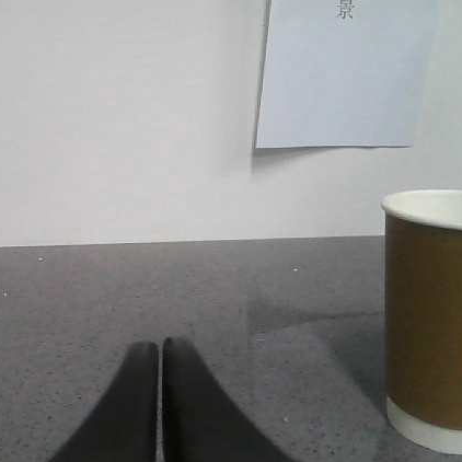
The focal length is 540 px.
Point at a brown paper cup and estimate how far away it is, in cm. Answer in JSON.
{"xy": [451, 241], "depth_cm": 25.5}
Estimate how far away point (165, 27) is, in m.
0.585
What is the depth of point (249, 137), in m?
0.633
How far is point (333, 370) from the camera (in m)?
0.375
